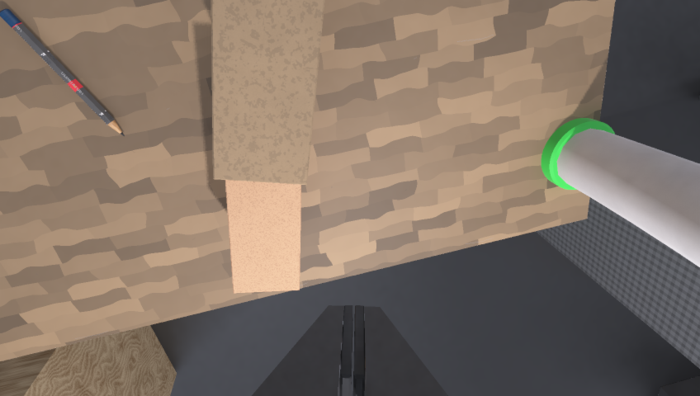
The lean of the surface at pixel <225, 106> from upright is 90°.
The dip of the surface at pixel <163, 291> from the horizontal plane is 0°.
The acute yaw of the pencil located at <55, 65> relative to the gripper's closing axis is 57°.
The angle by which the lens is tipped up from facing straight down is 27°.
